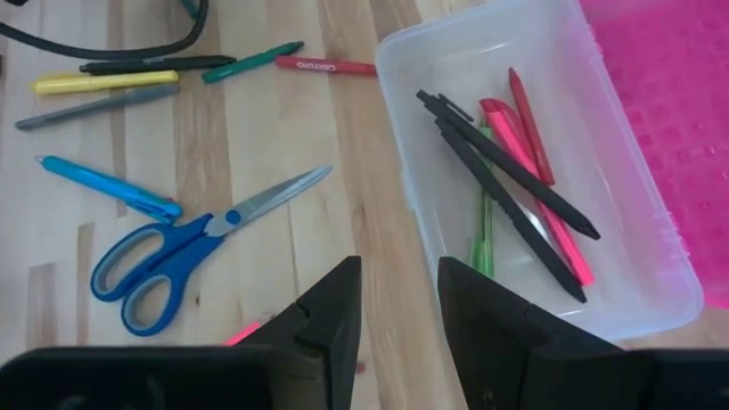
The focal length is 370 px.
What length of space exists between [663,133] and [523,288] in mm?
139

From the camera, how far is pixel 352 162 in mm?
273

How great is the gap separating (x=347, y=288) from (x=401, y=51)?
21.7 cm

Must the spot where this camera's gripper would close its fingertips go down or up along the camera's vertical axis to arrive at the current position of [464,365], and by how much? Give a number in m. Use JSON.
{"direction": "down", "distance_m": 0.018}

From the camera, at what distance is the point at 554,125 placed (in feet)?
0.825

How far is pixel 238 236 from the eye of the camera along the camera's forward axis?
0.274 m

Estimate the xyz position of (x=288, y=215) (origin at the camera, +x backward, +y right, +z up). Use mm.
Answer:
(-271, -56, -5)

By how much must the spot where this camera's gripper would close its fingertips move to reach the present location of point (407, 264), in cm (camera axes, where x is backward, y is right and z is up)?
(-14.3, 1.7, -1.9)

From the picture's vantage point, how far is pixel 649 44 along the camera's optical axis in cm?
25.5

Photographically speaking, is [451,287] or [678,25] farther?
[678,25]

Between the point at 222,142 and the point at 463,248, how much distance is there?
7.86 inches

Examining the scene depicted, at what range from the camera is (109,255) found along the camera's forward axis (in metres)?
0.274

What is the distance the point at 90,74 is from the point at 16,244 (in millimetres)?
154

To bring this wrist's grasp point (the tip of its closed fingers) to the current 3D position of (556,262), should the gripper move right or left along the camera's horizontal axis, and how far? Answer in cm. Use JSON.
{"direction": "right", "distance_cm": 10.6}

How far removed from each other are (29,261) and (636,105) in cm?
47.0

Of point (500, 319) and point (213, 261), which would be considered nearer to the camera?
point (500, 319)

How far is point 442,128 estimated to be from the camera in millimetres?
241

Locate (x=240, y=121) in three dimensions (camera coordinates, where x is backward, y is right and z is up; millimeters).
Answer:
(-293, -99, 70)

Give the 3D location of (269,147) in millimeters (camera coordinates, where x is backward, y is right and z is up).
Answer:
(-285, -74, 47)

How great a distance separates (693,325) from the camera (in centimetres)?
22.0

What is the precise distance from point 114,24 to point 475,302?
405mm

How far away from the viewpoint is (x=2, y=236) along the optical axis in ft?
0.996

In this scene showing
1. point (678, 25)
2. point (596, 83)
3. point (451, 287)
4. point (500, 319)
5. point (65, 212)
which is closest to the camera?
point (500, 319)

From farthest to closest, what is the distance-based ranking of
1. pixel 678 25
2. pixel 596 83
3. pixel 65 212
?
1. pixel 65 212
2. pixel 678 25
3. pixel 596 83

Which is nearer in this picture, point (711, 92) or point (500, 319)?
point (500, 319)

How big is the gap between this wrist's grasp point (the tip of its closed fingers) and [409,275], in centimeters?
14.5

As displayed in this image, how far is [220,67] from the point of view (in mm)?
300
